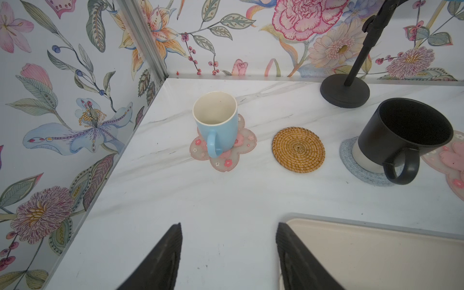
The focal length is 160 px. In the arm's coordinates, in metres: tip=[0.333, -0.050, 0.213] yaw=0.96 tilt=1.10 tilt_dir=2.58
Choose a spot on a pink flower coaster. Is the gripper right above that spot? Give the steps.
Pink flower coaster: pixel (224, 163)
Where the gripper would land: (239, 256)
Error right in the image ≈ -0.024 m
Error up in the image ≈ 0.156 m
Image right, in the arm's axes = (cos(yaw), sin(yaw)) = (cos(0.96), sin(0.96)) = (0.574, 0.819)
Image up, in the arm's axes = (-sin(yaw), cos(yaw)) = (-0.819, 0.574)
Move = error right · image right + error up · image up = -0.024 · (0.574, 0.819) + 0.156 · (-0.819, 0.574) = (-0.142, 0.070) m
Target = tip + move = (0.333, -0.050) + (-0.142, 0.070) = (0.191, 0.020) m
Length of the move = √((-0.142)² + 0.070²) = 0.158 m
Lined up (within 0.02 m)? 0.158 ≥ 0.02, so no
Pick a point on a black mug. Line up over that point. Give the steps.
Black mug: pixel (406, 129)
Where the gripper would land: (239, 256)
Error right in the image ≈ 0.295 m
Error up in the image ≈ 0.161 m
Image right, in the arm's axes = (cos(yaw), sin(yaw)) = (cos(0.96), sin(0.96)) = (0.574, 0.819)
Image up, in the arm's axes = (-sin(yaw), cos(yaw)) = (-0.819, 0.574)
Move = error right · image right + error up · image up = 0.295 · (0.574, 0.819) + 0.161 · (-0.819, 0.574) = (0.037, 0.334) m
Target = tip + move = (0.333, -0.050) + (0.037, 0.334) = (0.370, 0.284) m
Length of the move = √(0.037² + 0.334²) = 0.336 m
Already lined up (within 0.02 m)? 0.336 ≥ 0.02, so no
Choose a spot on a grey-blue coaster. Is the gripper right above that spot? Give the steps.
Grey-blue coaster: pixel (373, 178)
Where the gripper would land: (239, 256)
Error right in the image ≈ 0.252 m
Error up in the image ≈ 0.108 m
Image right, in the arm's axes = (cos(yaw), sin(yaw)) = (cos(0.96), sin(0.96)) = (0.574, 0.819)
Image up, in the arm's axes = (-sin(yaw), cos(yaw)) = (-0.819, 0.574)
Move = error right · image right + error up · image up = 0.252 · (0.574, 0.819) + 0.108 · (-0.819, 0.574) = (0.056, 0.268) m
Target = tip + move = (0.333, -0.050) + (0.056, 0.268) = (0.389, 0.218) m
Length of the move = √(0.056² + 0.268²) = 0.274 m
Lined up (within 0.02 m)? 0.274 ≥ 0.02, so no
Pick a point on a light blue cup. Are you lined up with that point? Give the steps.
Light blue cup: pixel (215, 108)
Where the gripper would land: (239, 256)
Error right in the image ≈ -0.036 m
Error up in the image ≈ 0.237 m
Image right, in the arm's axes = (cos(yaw), sin(yaw)) = (cos(0.96), sin(0.96)) = (0.574, 0.819)
Image up, in the arm's axes = (-sin(yaw), cos(yaw)) = (-0.819, 0.574)
Move = error right · image right + error up · image up = -0.036 · (0.574, 0.819) + 0.237 · (-0.819, 0.574) = (-0.215, 0.107) m
Target = tip + move = (0.333, -0.050) + (-0.215, 0.107) = (0.118, 0.057) m
Length of the move = √((-0.215)² + 0.107²) = 0.240 m
Lined up (within 0.02 m)? 0.240 ≥ 0.02, so no
